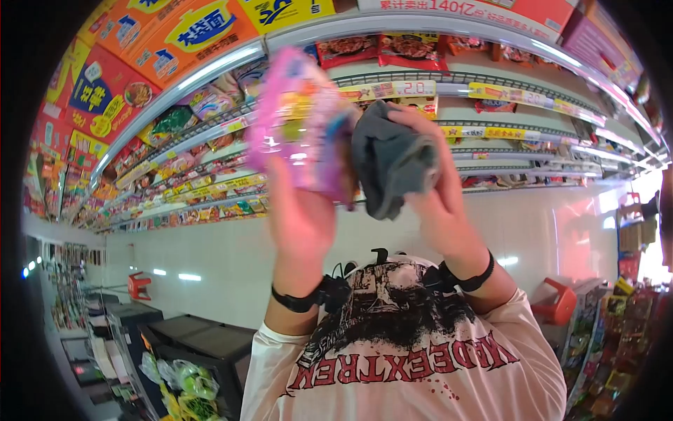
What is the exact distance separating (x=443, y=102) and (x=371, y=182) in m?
0.636

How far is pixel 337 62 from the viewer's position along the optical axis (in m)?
0.437

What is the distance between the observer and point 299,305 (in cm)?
26.9

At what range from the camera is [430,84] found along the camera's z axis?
0.418 m

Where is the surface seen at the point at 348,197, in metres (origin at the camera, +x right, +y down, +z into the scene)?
(-0.001, -0.023, 0.243)

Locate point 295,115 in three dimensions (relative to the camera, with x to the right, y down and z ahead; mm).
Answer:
(-47, -91, 172)

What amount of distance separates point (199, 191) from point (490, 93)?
1.378 m

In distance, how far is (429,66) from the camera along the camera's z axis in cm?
40.0

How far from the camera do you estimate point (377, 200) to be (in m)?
0.227

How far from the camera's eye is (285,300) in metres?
0.264

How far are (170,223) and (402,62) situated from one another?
2.492 m

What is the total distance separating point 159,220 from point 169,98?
2124 mm

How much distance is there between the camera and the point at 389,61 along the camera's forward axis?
0.421 m

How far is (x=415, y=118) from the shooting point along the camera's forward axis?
17.5 centimetres

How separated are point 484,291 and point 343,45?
602mm

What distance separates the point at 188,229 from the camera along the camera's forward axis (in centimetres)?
167.9

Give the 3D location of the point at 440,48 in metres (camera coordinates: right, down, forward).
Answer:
(0.226, -0.421, 0.375)
